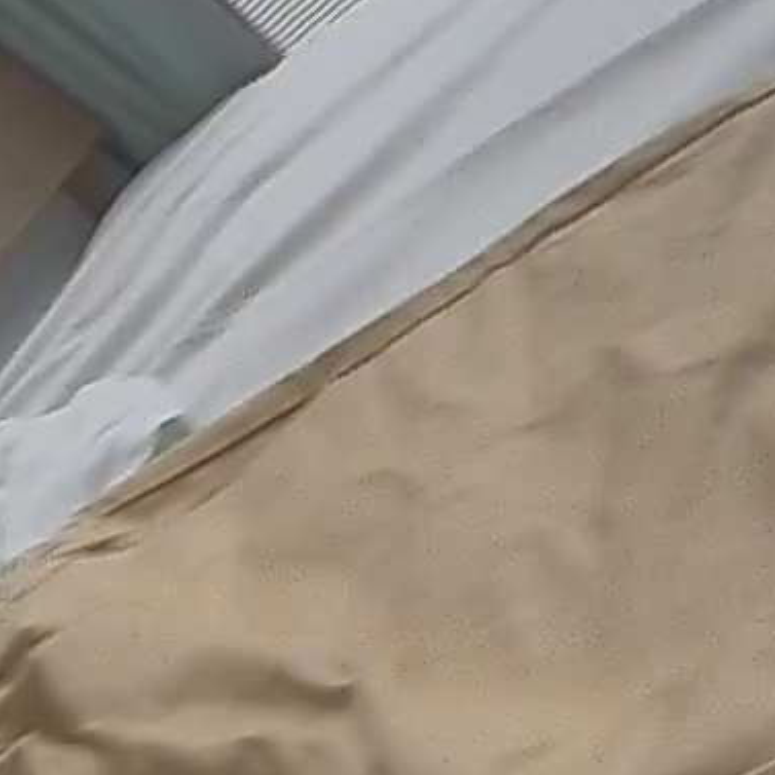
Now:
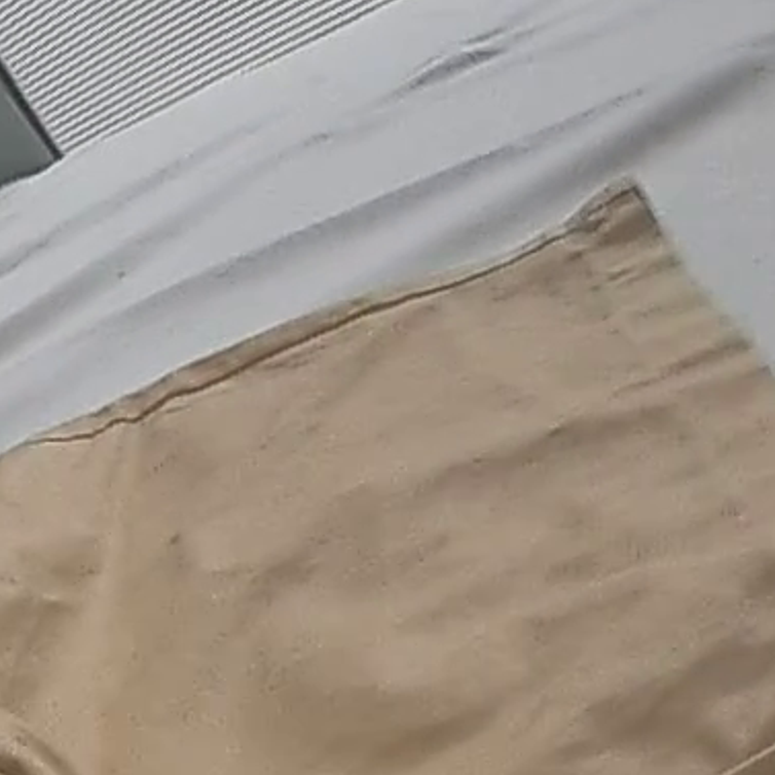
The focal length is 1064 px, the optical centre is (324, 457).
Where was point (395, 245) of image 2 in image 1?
[728, 48]
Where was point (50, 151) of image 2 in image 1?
[272, 50]
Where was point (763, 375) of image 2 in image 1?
out of view
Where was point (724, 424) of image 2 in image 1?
out of view
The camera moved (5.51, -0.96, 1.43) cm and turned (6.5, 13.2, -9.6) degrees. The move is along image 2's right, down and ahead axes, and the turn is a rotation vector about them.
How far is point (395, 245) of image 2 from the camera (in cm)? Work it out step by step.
Same point in image 1: (728, 48)
Lens distortion: too large to triangulate
Estimated depth ≈ 40.2 cm
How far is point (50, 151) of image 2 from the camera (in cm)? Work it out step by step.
Same point in image 1: (272, 50)
Lens distortion: too large to triangulate
Estimated depth ≈ 131.5 cm
